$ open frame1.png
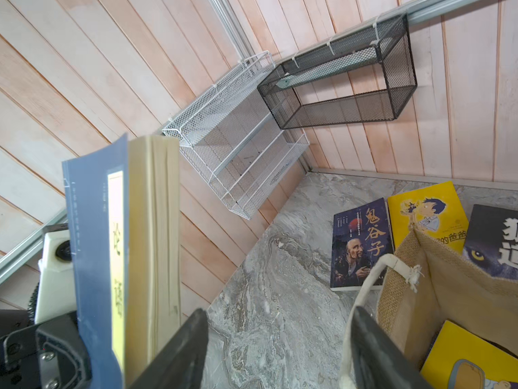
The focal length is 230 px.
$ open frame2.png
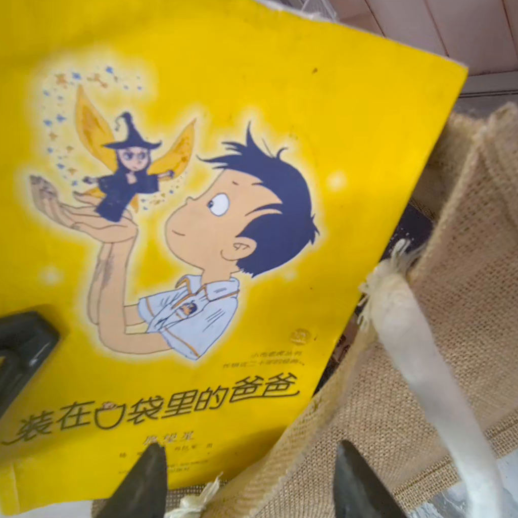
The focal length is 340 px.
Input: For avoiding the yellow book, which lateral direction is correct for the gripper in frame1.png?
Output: left
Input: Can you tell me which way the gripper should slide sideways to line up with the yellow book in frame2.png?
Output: left
